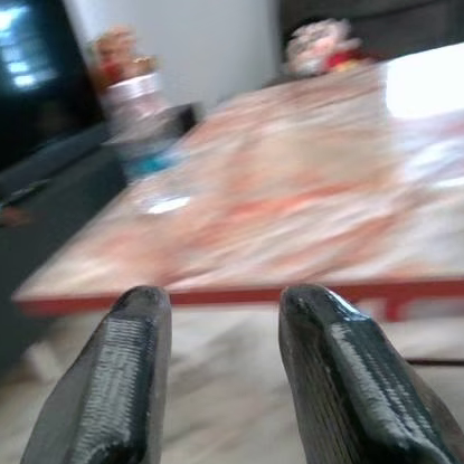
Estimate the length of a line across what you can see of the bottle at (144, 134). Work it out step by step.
True span ≈ 13.7 cm
Endpoints: (127, 81), (170, 210)
Span in the image = √((170 - 127)² + (210 - 81)²) = 136 px
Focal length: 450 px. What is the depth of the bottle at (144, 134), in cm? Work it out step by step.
Distance = focal length × true span / span in the image = 450 × 13.7 / 136 = 45.3 cm
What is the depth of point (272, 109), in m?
0.83
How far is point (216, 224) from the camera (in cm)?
43.5
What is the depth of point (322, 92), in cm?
84.5
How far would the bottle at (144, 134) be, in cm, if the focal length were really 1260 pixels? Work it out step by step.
Distance = focal length × true span / span in the image = 1260 × 13.7 / 136 = 126.9 cm
